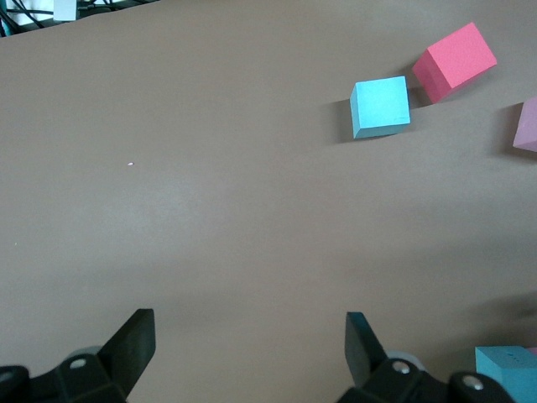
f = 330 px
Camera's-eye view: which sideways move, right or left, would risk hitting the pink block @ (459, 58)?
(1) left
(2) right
(2) right
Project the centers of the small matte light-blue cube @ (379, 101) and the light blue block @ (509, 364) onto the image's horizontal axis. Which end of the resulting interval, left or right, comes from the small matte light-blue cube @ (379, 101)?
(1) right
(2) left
(2) left
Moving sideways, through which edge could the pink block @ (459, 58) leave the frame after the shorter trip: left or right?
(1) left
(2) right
(2) right
